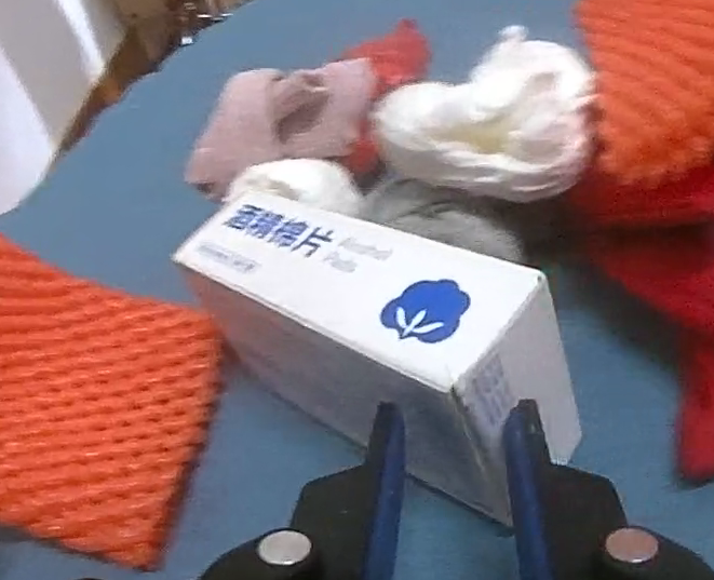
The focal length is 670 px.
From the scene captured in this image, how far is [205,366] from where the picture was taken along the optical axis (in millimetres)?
206

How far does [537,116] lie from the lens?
156 mm

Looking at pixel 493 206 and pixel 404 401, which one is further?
pixel 493 206

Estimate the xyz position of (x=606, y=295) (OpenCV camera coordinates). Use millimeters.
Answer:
(73, 2, 185)

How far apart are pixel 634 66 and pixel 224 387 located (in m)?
0.160

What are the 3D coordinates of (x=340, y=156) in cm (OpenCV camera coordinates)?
(-0.6, -4.4, 21.6)

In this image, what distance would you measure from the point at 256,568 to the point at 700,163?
0.123 m

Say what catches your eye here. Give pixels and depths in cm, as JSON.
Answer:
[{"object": "white box", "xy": [390, 326], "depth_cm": 12.1}]

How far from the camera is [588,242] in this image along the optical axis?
0.589 feet

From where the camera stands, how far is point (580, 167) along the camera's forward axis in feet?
0.520

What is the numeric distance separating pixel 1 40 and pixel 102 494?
1420 millimetres

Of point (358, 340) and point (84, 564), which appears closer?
point (358, 340)

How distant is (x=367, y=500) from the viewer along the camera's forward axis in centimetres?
9.1

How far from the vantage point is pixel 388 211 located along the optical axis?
0.184 metres

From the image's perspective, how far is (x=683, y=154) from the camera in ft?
0.429

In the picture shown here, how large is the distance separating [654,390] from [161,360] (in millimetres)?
146

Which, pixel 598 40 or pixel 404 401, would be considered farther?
pixel 598 40

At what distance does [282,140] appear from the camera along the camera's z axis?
217 millimetres
